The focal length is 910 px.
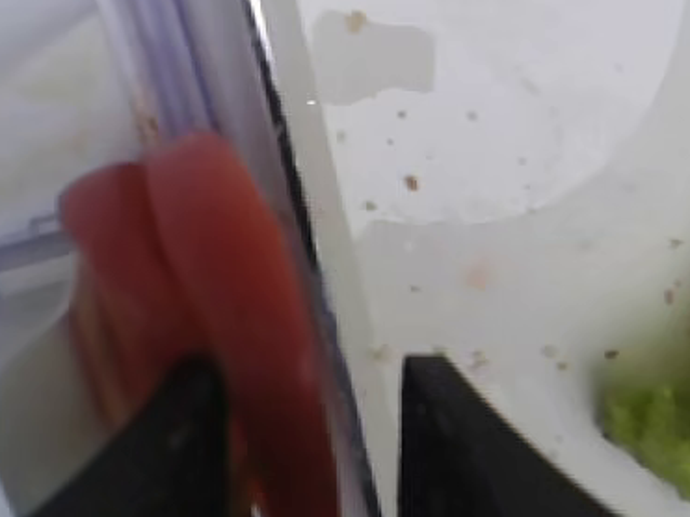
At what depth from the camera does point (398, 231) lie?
17.8 cm

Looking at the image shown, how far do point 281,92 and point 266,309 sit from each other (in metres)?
0.062

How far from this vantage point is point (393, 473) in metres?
0.200

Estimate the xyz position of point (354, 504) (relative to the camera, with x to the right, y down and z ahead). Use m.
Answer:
(0.002, 0.054, 0.203)

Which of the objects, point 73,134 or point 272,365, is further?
point 73,134

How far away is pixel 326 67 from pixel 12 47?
54 mm

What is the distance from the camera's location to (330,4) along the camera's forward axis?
15.7 cm

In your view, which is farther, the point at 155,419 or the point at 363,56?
the point at 363,56

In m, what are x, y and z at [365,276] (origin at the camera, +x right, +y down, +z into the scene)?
(0.004, 0.003, 0.180)

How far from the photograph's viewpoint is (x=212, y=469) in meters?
0.106

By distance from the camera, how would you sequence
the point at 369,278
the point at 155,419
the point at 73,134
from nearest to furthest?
1. the point at 155,419
2. the point at 73,134
3. the point at 369,278

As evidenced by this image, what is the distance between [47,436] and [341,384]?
0.080 metres

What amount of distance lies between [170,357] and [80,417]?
17 millimetres

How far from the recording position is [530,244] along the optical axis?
18.4 centimetres

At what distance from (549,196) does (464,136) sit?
2.2cm

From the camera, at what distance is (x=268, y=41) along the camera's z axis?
158 millimetres

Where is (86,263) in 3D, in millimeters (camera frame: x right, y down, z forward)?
(-34, 1, 120)

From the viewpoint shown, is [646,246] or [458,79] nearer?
[458,79]

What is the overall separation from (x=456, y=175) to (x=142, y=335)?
8.1 cm

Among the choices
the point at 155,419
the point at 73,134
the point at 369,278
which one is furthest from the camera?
the point at 369,278

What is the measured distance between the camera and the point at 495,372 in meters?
0.196

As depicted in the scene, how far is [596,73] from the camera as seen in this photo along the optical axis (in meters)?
0.171

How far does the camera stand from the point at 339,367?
0.615 ft
